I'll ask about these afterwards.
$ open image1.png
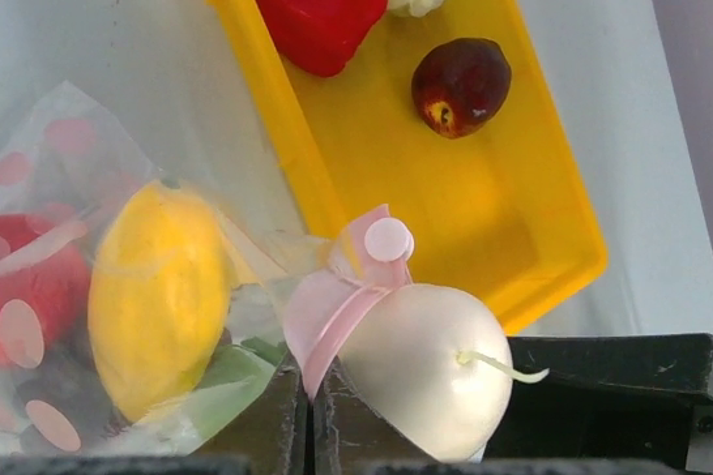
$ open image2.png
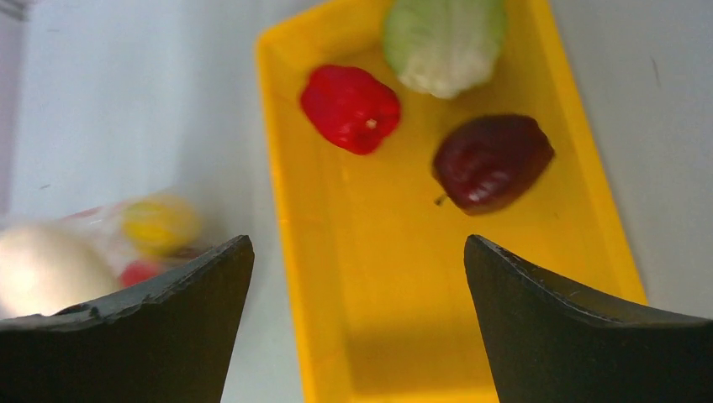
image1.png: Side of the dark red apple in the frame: right.
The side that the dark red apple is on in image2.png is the right.
